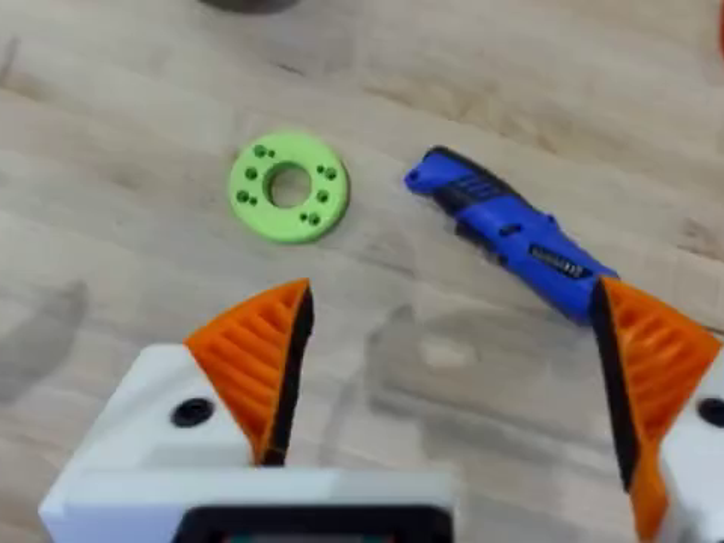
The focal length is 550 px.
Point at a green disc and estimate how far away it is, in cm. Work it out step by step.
Location: (279, 151)
Opposite edges: (228, 187), (347, 187)
Size in the image = 347 - 228 = 119 px
True size ≈ 9.1 cm
Depth = focal length · true size / size in the image = 550 · 9.1 / 119 = 42.1 cm
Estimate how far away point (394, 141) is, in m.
0.456
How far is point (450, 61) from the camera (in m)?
0.467
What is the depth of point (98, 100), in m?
0.444
